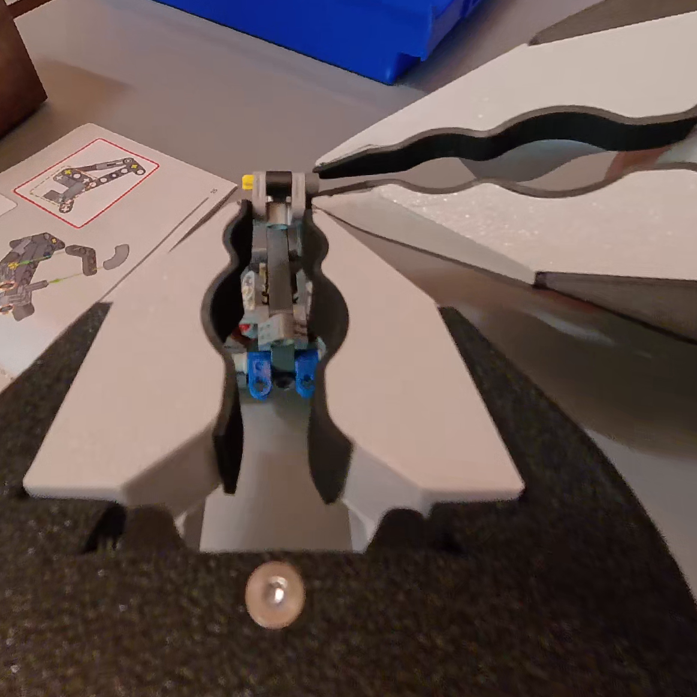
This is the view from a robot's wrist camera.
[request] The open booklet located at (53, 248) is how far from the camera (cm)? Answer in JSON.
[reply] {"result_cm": 19.6}
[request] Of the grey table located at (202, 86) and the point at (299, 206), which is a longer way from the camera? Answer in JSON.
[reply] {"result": "grey table located at (202, 86)"}
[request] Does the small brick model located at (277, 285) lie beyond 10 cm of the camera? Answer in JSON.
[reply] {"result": true}
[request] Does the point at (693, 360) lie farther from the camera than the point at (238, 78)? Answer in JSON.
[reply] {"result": false}
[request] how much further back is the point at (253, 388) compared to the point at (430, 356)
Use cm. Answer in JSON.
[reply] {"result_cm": 7.4}
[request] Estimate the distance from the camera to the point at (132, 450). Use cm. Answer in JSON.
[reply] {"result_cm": 6.8}
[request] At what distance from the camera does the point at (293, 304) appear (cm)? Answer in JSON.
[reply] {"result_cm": 15.7}
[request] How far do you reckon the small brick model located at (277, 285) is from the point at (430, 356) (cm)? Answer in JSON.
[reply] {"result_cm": 7.4}
